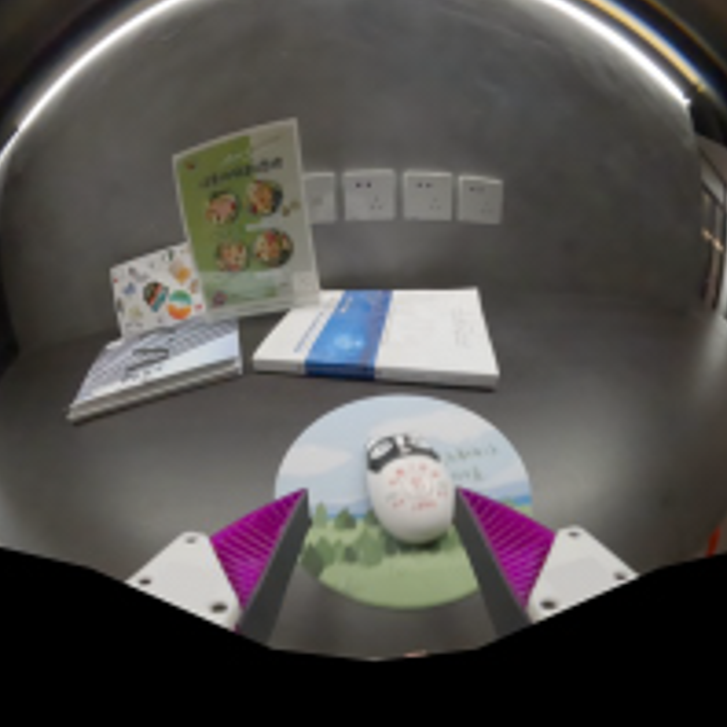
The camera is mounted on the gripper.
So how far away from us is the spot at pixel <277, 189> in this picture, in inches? 16.7
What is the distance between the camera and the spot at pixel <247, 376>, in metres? 0.400
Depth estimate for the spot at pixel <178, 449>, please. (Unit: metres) 0.290
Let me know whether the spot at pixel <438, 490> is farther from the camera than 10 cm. Yes
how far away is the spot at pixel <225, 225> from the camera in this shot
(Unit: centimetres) 44.7
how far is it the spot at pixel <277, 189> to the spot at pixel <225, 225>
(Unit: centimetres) 10.2
